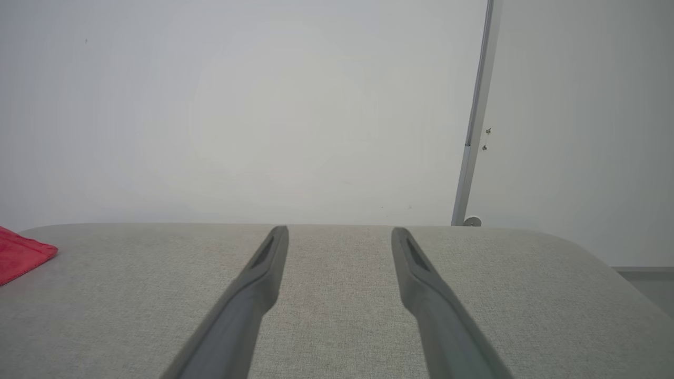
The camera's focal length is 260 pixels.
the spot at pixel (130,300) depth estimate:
29.5cm.
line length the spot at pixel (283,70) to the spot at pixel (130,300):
42.3cm.
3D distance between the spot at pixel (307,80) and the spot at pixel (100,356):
47.4cm.
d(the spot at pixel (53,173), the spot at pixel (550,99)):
110.5cm.
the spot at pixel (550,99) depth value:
52.0cm.
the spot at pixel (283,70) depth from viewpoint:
48.5cm.
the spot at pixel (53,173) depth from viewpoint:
57.6cm.
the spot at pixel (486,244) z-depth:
37.2cm.
